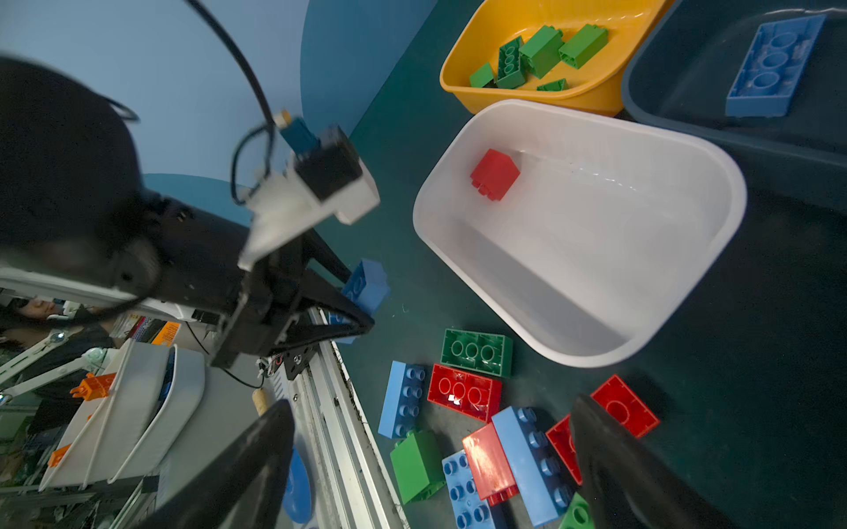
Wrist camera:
Using top-left origin pixel coordinates, which of the long blue brick at [404, 392] or the red block at [495, 173] has the maximum vertical coordinate?
[A] the red block
[B] the long blue brick
Answer: B
To get the red block at [495, 173] farther from the gripper, should someone slide it right or left in the camera image?
[A] right
[B] left
Answer: A
